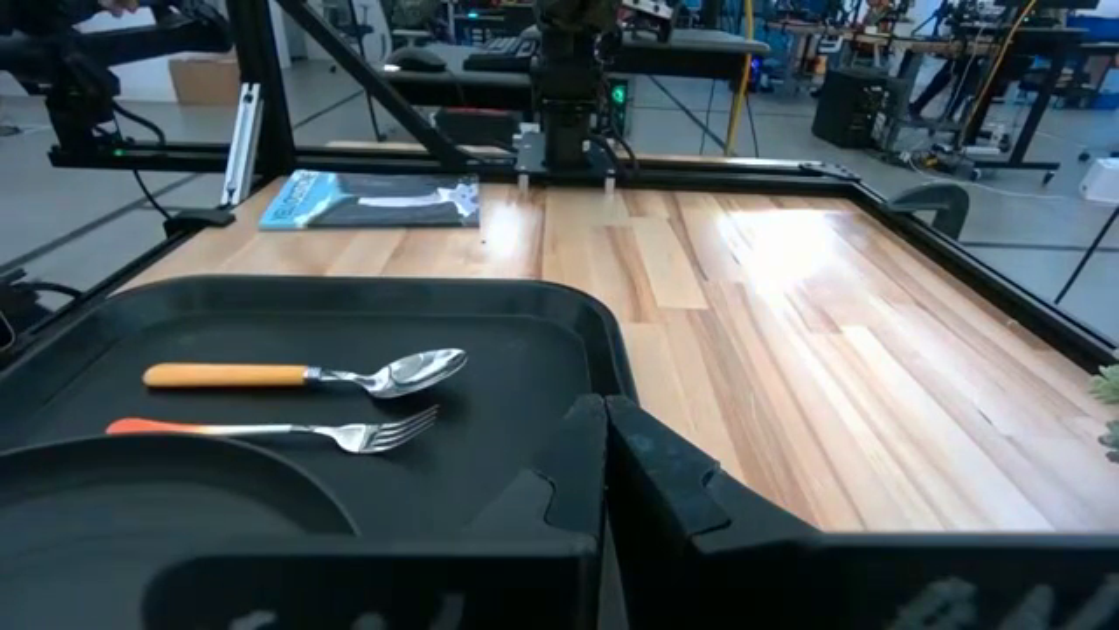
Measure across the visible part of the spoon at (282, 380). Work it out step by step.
Real size ≈ 18.1 cm
Opposite edges: (151, 387), (457, 371)
Size in pixels = √((457 − 151)² + (387 − 371)²) = 306 px
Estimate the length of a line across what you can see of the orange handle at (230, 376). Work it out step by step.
Real size ≈ 9.3 cm
Opposite edges: (144, 376), (303, 376)
Size in pixels = 303 − 144 = 159 px
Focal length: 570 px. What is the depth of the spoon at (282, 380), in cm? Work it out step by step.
Depth = focal length × real size / size in pixels = 570 × 18.1 / 306 = 33.7 cm
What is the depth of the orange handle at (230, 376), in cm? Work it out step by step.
Depth = focal length × real size / size in pixels = 570 × 9.3 / 159 = 33.3 cm
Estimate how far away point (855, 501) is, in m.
0.284
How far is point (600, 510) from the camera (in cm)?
6.4
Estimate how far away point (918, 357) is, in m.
0.403
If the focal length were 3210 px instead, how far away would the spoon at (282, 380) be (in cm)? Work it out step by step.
Depth = focal length × real size / size in pixels = 3210 × 18.1 / 306 = 189.9 cm
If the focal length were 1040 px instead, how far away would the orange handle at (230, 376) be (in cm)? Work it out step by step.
Depth = focal length × real size / size in pixels = 1040 × 9.3 / 159 = 60.8 cm
